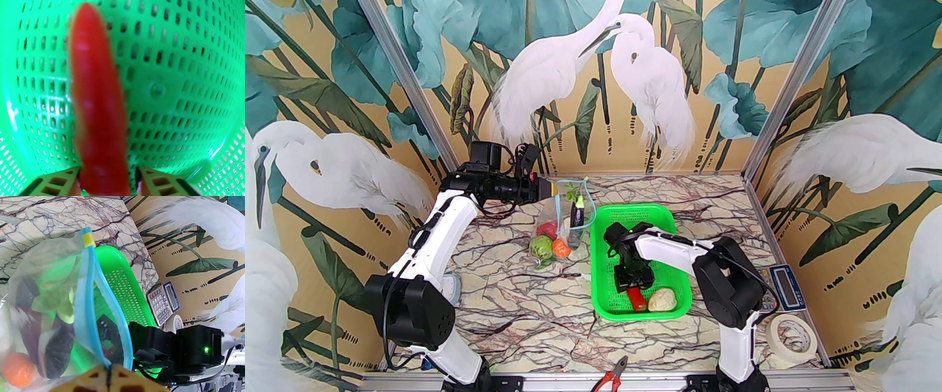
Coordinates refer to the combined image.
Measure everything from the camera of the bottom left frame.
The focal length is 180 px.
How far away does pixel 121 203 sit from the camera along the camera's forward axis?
72.2 cm

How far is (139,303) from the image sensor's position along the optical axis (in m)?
0.48

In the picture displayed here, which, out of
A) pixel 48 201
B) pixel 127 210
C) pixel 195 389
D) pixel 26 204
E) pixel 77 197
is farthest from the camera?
pixel 195 389

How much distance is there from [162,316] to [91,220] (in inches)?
17.84

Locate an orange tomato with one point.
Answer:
(18, 369)

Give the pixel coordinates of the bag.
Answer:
(20,281)

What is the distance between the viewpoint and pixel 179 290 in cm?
83.0

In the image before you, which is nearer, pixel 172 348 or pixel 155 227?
pixel 172 348

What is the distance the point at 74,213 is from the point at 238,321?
0.84 metres

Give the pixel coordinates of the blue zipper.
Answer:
(87, 302)

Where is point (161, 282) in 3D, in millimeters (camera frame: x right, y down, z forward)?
(193, -56, 868)

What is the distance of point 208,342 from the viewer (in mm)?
261

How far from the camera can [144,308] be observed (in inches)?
18.80

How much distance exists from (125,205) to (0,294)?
666 mm

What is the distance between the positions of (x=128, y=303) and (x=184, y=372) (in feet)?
0.89

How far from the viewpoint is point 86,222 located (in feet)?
1.73

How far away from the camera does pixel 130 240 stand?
693 millimetres

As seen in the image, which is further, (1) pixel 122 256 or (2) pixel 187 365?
(1) pixel 122 256

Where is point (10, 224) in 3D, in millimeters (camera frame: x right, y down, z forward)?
(-259, -160, 329)

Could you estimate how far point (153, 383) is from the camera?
7.1 centimetres
